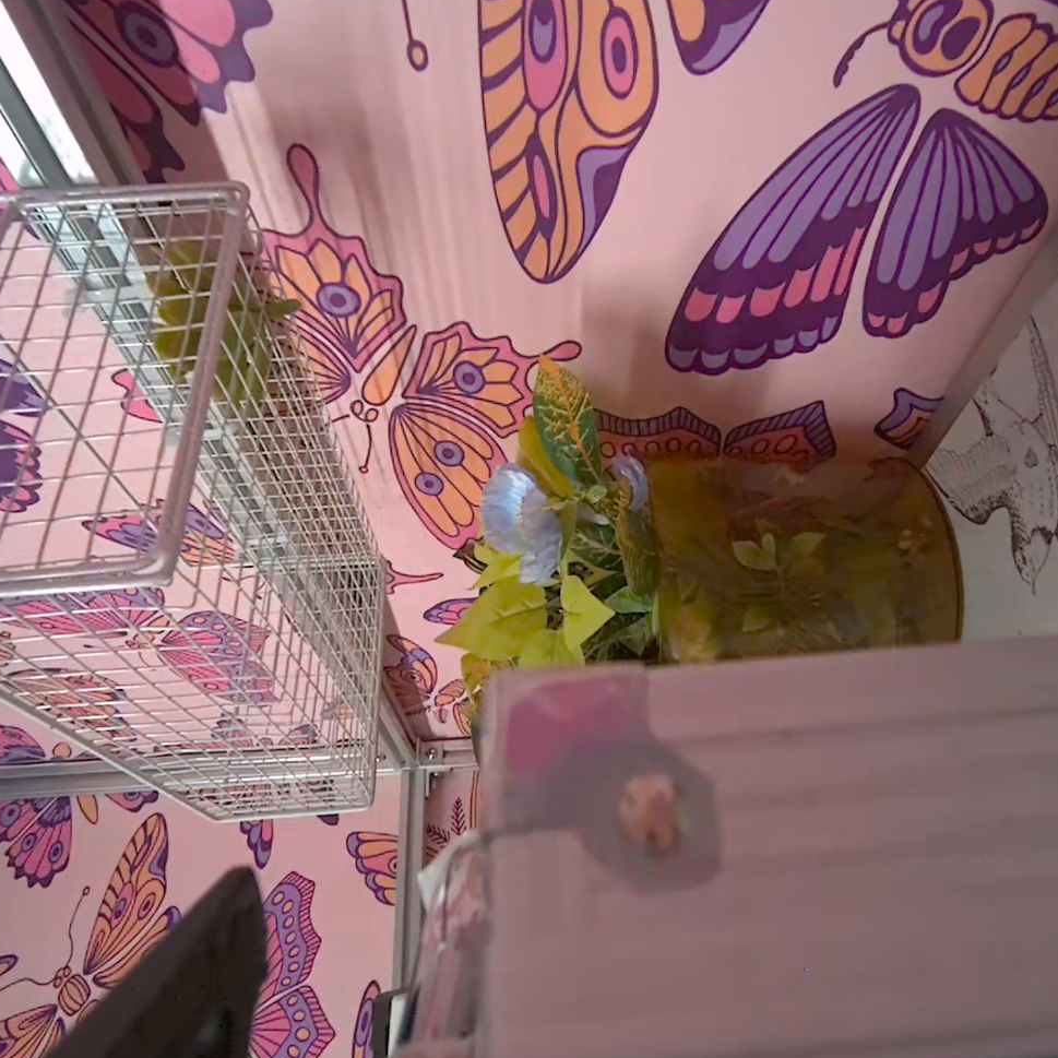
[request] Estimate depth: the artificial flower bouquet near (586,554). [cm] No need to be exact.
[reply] 36 centimeters
